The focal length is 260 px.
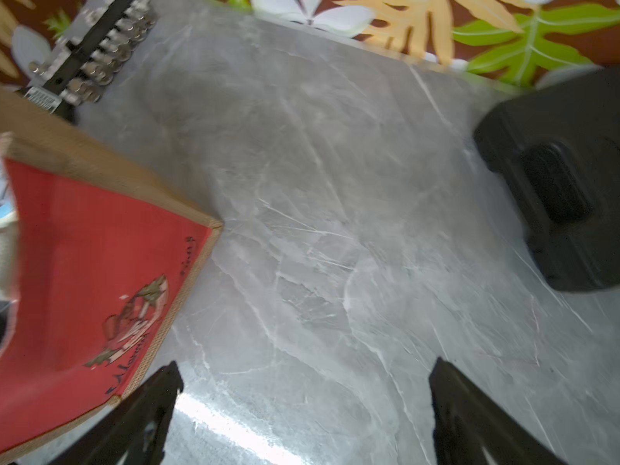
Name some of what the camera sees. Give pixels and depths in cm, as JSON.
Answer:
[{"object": "black case", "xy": [580, 181], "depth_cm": 31.3}, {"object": "bag", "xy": [90, 249], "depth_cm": 18.3}]

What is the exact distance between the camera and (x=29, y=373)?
0.14 meters

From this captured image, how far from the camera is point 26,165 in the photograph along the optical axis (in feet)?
0.46

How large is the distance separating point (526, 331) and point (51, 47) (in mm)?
944

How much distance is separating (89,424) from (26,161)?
1.125ft

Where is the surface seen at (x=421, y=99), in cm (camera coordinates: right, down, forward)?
(17.4, -19.4, 41.6)

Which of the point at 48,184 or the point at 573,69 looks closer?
the point at 48,184

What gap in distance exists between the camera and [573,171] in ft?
1.04

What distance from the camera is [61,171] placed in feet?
0.53

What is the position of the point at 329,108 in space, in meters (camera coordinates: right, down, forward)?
(0.031, -0.184, 0.417)

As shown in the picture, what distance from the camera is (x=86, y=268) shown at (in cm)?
17.9

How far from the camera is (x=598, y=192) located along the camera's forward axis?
0.31m

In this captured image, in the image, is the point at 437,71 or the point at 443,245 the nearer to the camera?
the point at 443,245

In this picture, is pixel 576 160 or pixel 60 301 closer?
pixel 60 301

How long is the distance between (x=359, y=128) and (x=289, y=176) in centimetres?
13.0

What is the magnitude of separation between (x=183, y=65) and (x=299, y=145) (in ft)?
0.83

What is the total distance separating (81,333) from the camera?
0.584 ft

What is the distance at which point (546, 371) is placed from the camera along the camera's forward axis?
1.068ft
